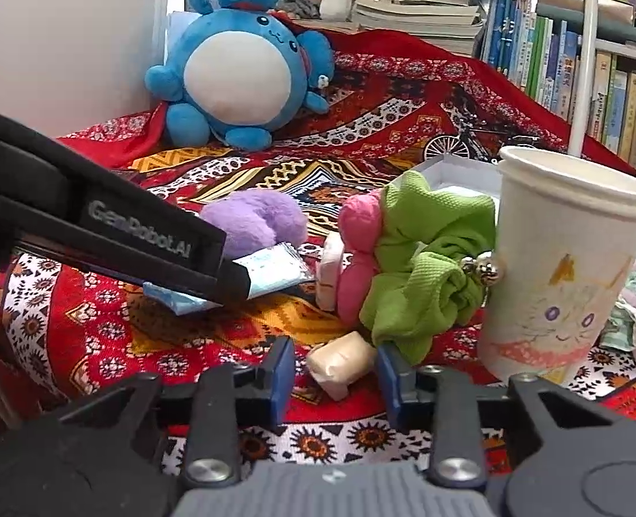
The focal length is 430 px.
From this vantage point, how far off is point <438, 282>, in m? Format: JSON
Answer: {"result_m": 0.153}
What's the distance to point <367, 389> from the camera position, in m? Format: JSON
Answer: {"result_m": 0.169}
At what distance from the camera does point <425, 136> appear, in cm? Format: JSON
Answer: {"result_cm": 57.4}
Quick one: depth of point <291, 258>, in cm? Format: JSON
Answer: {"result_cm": 23.5}
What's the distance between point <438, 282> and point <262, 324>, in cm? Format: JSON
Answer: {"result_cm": 9.0}
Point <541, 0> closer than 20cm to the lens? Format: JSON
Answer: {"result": false}
